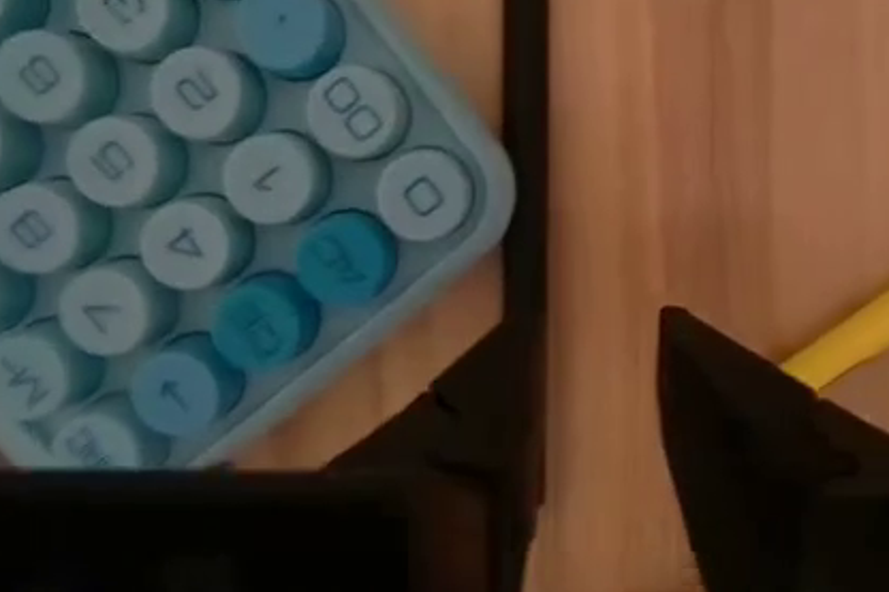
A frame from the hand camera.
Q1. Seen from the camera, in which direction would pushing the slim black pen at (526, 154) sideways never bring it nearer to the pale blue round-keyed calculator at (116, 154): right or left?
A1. Right

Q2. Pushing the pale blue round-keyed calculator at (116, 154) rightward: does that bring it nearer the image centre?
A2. Yes

